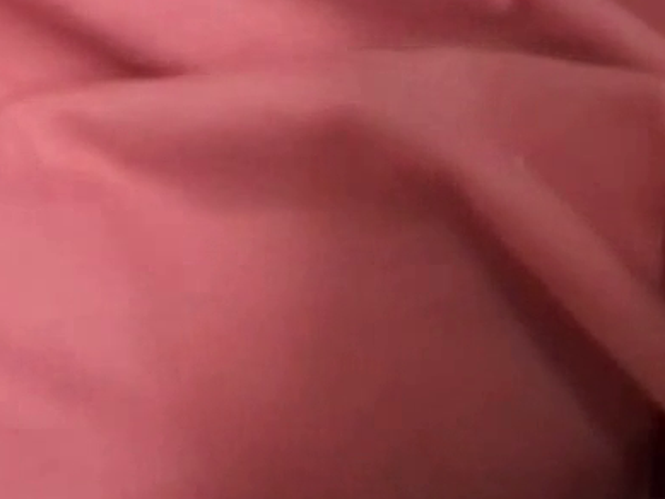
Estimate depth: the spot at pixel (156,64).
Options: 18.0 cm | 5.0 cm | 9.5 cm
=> 18.0 cm
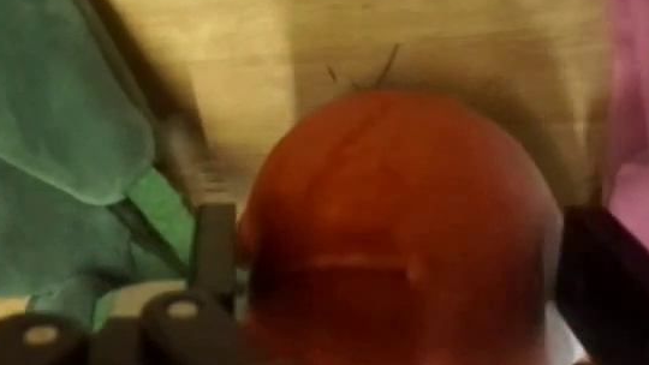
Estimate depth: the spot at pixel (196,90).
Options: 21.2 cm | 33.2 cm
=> 21.2 cm
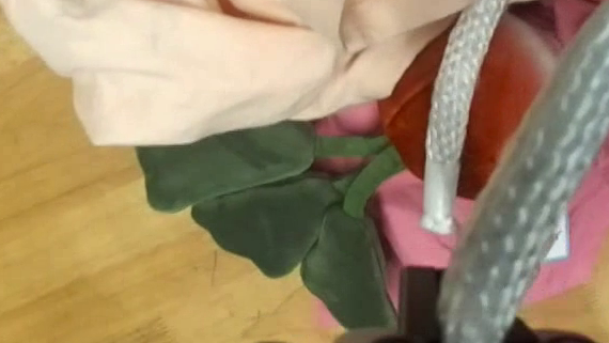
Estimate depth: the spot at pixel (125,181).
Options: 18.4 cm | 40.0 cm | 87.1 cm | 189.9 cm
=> 40.0 cm
